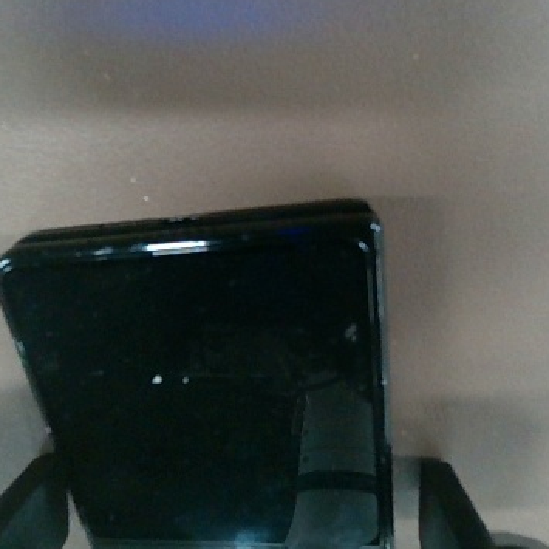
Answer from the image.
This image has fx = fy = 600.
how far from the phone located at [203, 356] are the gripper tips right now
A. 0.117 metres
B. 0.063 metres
B
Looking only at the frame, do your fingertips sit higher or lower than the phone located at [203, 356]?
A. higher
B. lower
B
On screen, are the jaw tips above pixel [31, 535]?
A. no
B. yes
B
